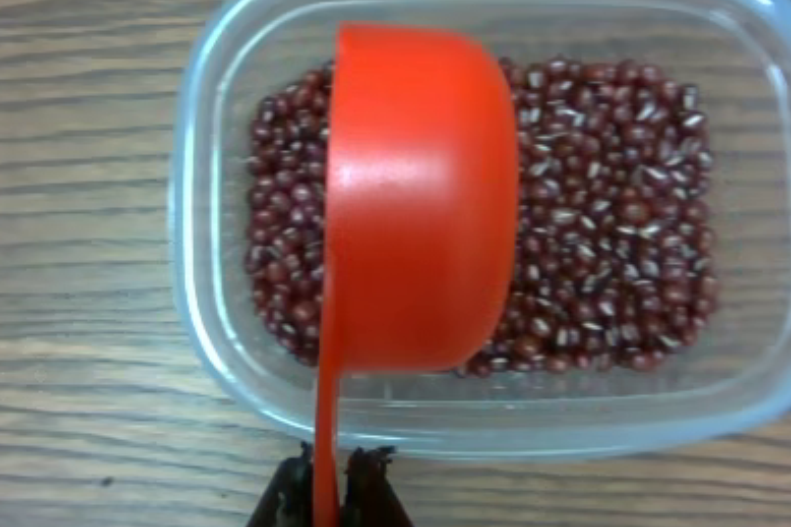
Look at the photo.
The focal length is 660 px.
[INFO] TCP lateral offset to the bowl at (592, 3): Right 0.06 m.
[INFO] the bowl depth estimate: 0.16 m.
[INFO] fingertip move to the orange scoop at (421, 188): Right 0.01 m / up 0.04 m / forward 0.02 m.
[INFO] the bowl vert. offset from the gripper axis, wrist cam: Up 0.06 m.
